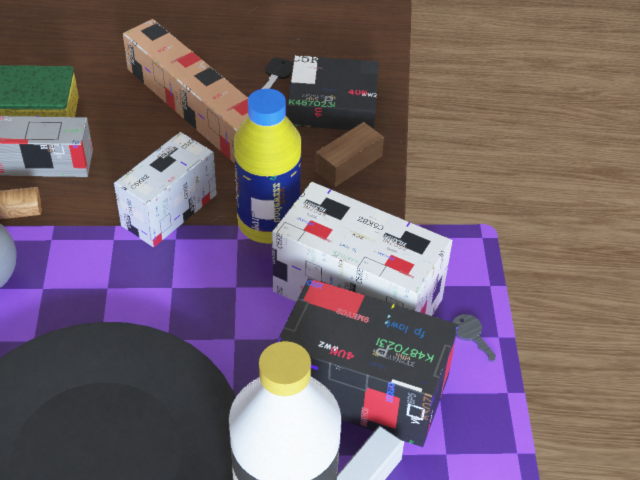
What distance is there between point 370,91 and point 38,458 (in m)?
0.465

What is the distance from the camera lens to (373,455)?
2.624 ft

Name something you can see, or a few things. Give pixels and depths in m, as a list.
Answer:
- bottle [266, 165]: 0.894 m

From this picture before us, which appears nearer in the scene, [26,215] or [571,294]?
[26,215]

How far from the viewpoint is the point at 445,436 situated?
0.844 m

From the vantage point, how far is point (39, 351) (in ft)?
2.844

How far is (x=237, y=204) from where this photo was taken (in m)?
0.959

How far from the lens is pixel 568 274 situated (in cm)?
201.5

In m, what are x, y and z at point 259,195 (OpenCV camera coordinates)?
(-0.050, -0.037, 0.922)

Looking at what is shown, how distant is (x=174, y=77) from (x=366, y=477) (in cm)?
44.2

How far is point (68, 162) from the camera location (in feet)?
3.285

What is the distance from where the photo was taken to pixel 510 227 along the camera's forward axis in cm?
208.7

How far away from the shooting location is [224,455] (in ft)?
2.661

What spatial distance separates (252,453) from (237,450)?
0.050 ft

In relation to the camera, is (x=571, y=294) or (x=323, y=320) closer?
(x=323, y=320)

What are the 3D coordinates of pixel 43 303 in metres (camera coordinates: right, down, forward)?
(-0.229, 0.053, 0.919)

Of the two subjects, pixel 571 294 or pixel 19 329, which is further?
pixel 571 294

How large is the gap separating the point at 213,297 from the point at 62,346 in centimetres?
13.1
